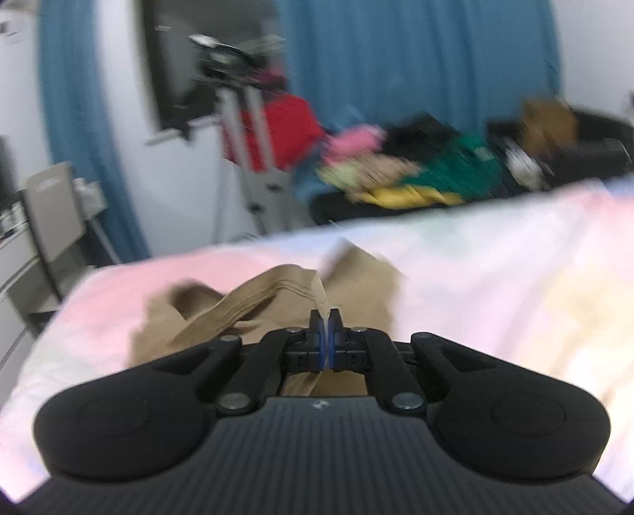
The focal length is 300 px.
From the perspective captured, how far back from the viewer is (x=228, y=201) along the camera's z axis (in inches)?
59.29

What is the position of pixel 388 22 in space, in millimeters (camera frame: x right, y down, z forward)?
(338, -1110, 1035)

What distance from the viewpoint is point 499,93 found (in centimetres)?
116.5

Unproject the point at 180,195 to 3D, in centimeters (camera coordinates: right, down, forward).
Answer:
(-76.0, -33.8, 149.2)

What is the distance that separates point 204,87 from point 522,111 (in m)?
1.716

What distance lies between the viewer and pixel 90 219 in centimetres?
119.6

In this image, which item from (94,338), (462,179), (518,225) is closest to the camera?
(94,338)

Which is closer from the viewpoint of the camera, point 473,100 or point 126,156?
point 473,100

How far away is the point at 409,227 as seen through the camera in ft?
1.374

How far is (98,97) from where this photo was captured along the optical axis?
1123 mm

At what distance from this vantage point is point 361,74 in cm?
115.9

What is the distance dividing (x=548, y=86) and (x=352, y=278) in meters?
1.887

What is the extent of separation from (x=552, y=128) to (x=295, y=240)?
1413 mm

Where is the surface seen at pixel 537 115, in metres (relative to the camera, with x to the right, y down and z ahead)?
(1.049, -0.665, 0.982)

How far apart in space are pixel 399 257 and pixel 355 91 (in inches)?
44.54

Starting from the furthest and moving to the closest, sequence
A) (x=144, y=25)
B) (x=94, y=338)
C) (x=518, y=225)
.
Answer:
(x=144, y=25) > (x=518, y=225) > (x=94, y=338)

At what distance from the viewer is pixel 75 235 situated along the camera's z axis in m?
0.986

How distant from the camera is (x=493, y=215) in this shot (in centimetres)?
39.2

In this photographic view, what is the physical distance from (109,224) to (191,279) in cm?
147.1

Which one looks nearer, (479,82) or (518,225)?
(518,225)

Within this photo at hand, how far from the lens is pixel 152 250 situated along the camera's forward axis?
5.384 ft

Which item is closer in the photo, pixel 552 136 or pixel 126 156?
pixel 552 136

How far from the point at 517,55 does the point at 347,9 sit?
0.968 meters
